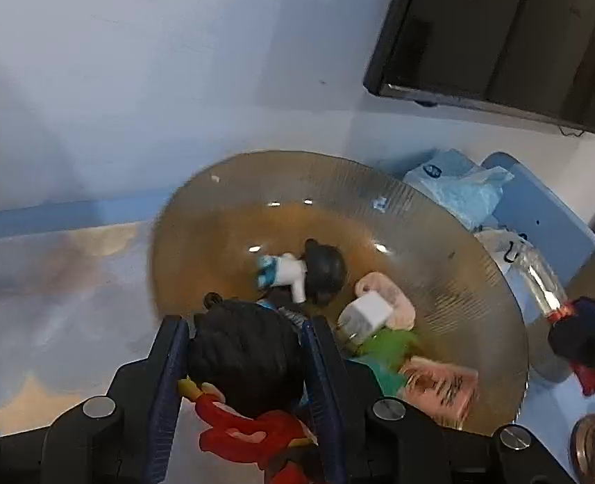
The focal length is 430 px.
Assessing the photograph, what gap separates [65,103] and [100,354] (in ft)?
0.595

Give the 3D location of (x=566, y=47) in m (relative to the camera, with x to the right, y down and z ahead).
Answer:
(0.291, -0.195, 0.351)

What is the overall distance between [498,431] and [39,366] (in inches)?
9.83

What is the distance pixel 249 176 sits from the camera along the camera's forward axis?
317 millimetres

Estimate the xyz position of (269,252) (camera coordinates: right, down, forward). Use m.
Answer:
(-0.022, 0.008, 0.334)

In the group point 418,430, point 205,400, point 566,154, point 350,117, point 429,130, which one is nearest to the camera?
point 418,430

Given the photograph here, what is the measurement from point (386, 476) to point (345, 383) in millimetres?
25

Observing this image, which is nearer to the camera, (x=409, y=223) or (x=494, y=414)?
(x=494, y=414)

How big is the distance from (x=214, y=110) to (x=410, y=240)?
20.6cm

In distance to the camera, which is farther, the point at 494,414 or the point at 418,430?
the point at 494,414

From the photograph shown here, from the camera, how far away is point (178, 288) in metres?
0.250

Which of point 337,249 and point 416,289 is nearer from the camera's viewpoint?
point 337,249

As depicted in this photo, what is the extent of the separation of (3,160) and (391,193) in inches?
12.84

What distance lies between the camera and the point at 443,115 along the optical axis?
49.7 centimetres

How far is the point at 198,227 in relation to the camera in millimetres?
283

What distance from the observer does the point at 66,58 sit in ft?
0.804

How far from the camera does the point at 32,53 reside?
0.228 m

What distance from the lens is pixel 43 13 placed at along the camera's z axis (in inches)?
8.40

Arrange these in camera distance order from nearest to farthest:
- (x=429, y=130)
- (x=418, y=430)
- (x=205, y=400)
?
(x=418, y=430) → (x=205, y=400) → (x=429, y=130)

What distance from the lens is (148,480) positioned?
0.065 m

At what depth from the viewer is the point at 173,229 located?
254 mm

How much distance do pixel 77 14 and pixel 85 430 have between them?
0.269m

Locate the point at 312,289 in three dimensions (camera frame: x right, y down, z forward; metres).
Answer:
(0.011, 0.036, 0.321)
